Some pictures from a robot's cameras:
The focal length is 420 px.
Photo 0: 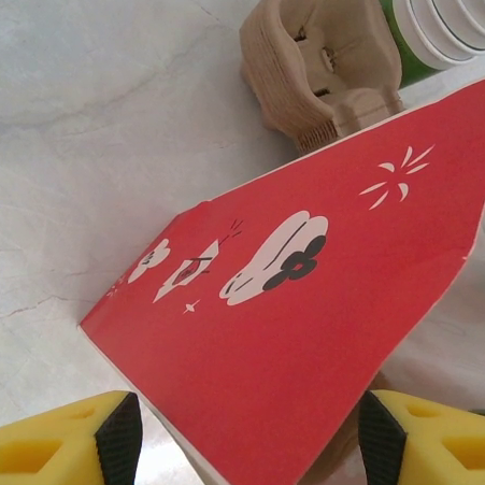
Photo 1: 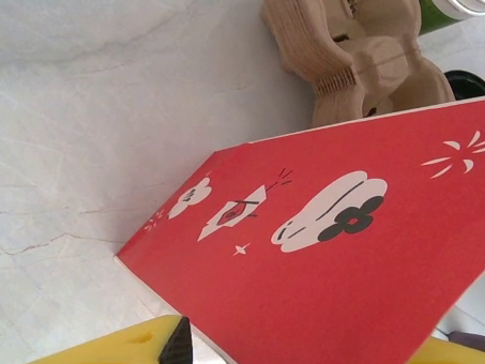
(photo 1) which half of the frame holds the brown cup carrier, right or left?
Right

